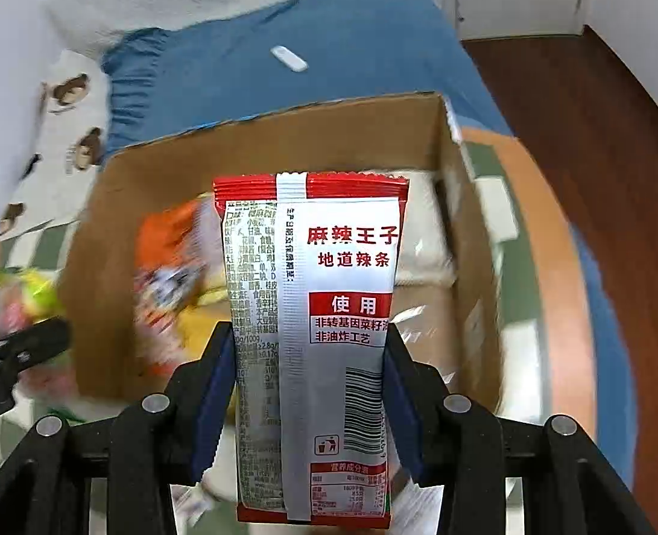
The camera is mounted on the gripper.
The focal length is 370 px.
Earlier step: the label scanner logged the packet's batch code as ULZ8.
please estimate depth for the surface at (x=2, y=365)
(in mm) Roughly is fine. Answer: 93
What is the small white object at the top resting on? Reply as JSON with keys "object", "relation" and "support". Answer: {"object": "small white object", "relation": "on", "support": "blue fabric"}
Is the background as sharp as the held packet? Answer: No, the held packet is sharp while the background is blurrier.
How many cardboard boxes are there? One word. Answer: One
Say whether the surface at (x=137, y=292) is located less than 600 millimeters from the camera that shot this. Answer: Yes.
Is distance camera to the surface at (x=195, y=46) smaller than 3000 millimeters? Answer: Yes.
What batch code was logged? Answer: ULZ8
